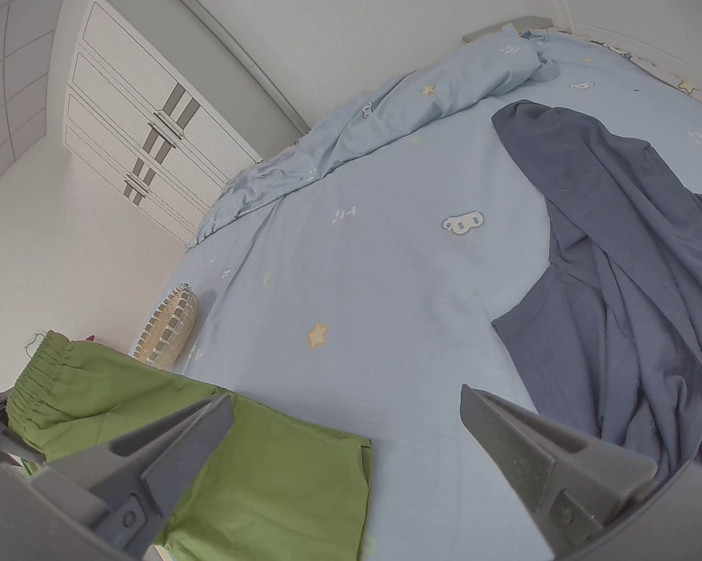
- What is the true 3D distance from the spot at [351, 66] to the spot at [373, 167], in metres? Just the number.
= 1.202
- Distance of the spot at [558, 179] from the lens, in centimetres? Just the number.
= 22.3
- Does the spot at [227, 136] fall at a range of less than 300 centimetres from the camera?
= yes
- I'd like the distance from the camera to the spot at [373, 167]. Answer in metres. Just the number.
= 0.504
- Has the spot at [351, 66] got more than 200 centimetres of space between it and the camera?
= no
